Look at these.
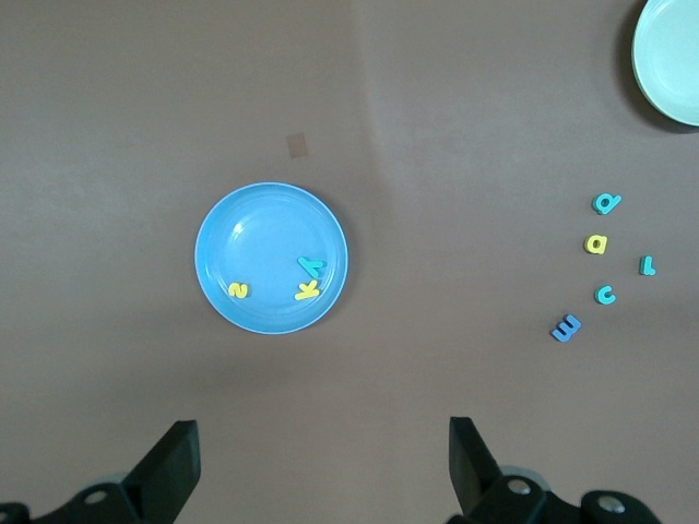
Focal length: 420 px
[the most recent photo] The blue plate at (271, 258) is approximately 0.198 m in width.
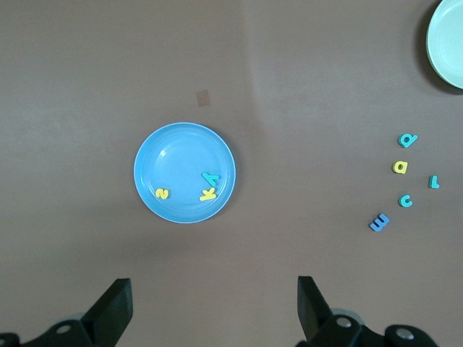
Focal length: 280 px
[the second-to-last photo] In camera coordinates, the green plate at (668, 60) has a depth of 0.535 m.
